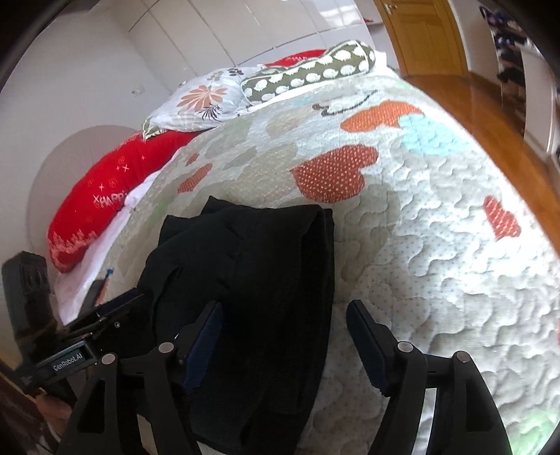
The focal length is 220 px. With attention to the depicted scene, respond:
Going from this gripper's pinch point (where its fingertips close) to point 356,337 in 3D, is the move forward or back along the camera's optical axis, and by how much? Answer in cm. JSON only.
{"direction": "back", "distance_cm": 3.6}

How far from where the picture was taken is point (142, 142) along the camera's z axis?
24.87 inches

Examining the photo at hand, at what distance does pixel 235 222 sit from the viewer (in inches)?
5.50

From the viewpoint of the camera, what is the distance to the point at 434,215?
0.127m

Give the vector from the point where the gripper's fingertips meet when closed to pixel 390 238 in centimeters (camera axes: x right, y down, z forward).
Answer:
(7.4, -4.4, 0.5)

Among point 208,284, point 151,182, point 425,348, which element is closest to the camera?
point 425,348

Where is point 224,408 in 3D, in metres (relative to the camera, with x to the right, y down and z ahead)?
(-0.030, 0.084, 0.088)

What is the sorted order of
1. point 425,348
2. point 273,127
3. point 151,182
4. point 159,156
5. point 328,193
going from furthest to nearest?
1. point 159,156
2. point 151,182
3. point 273,127
4. point 328,193
5. point 425,348

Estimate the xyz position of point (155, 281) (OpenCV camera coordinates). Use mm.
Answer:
(-99, 26, 149)

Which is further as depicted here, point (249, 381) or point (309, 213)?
point (309, 213)

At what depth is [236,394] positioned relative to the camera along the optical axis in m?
0.091

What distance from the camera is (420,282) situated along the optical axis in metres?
0.108

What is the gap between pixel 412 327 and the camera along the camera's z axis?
0.314 ft

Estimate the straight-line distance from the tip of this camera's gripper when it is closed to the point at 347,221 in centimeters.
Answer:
8.1

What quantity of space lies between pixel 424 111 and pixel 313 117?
0.182 meters

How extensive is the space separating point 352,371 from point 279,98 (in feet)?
2.116

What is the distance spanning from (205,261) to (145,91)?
2474 millimetres

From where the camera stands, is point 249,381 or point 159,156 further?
point 159,156

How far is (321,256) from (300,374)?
0.218ft

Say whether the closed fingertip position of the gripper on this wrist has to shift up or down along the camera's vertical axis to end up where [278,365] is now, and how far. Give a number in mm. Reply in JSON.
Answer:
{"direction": "down", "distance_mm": 22}

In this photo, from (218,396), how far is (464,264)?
0.162 meters

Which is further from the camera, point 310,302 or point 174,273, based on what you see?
point 174,273

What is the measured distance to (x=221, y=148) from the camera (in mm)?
420

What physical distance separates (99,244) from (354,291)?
874 mm

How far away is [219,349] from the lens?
10.3 cm

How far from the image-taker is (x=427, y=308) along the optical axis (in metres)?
0.097

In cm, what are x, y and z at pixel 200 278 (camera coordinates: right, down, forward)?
(-5.1, 1.9, 12.8)
